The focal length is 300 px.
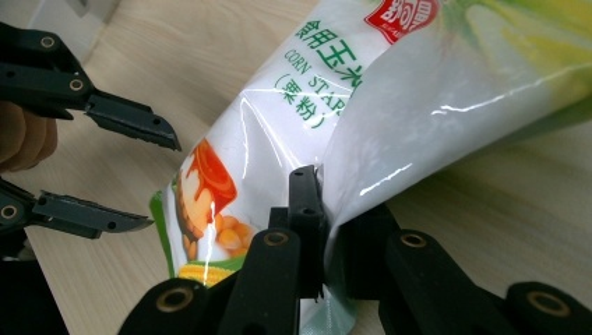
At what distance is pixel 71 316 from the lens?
22.3 cm

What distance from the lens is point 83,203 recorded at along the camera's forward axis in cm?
12.0

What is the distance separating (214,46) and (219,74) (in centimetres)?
2.6

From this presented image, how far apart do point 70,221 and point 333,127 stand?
0.356 ft

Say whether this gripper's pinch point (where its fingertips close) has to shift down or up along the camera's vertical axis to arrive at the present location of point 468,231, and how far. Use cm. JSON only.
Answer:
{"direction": "down", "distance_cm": 1.9}

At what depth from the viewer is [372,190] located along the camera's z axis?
0.074 meters

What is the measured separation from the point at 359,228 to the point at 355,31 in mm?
68

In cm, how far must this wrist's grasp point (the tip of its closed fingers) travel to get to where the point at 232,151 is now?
3.4

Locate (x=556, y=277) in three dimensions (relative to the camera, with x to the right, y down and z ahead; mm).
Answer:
(90, 38, 104)

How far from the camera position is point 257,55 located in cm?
19.6

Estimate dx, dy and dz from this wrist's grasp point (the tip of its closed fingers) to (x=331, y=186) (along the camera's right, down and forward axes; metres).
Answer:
(0.001, -0.001, -0.027)

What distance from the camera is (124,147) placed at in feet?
0.792

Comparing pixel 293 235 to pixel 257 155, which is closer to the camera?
pixel 293 235

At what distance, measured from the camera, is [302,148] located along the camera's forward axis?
9.8 centimetres

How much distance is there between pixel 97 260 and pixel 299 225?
21.8 cm

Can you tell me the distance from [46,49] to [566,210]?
0.219 meters

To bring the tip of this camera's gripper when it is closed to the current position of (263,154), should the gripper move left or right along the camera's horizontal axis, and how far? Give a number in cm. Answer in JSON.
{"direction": "left", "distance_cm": 1.9}

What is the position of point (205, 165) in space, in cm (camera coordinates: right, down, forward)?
(-3.0, -0.1, 10.2)

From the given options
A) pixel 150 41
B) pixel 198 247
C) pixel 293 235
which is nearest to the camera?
pixel 293 235

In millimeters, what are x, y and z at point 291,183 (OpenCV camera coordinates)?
(-1, 5, 88)

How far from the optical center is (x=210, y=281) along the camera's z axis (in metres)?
0.092

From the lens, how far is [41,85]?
129mm

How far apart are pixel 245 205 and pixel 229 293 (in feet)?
0.115

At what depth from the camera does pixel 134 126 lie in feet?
0.451

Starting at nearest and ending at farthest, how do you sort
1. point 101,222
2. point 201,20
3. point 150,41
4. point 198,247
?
point 198,247, point 101,222, point 201,20, point 150,41

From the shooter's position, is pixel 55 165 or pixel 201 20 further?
pixel 55 165
